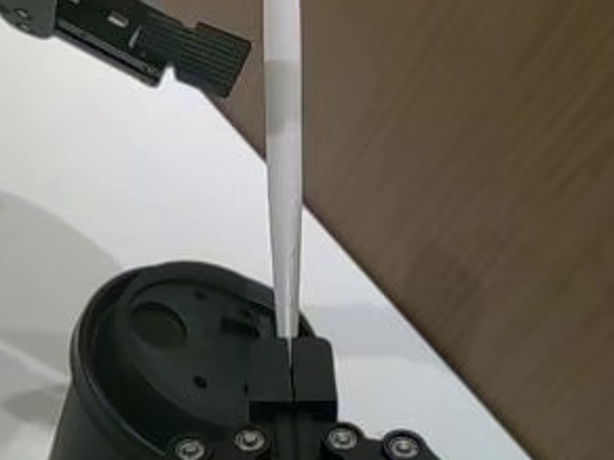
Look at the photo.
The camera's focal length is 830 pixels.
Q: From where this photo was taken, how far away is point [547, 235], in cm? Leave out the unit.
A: 46.0
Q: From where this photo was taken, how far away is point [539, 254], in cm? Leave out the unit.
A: 46.4
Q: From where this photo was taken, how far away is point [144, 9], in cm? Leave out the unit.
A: 25.0
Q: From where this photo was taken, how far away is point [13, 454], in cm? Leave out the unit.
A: 32.6
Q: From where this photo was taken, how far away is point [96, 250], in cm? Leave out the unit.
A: 43.6
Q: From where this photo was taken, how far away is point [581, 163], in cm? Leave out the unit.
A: 44.1
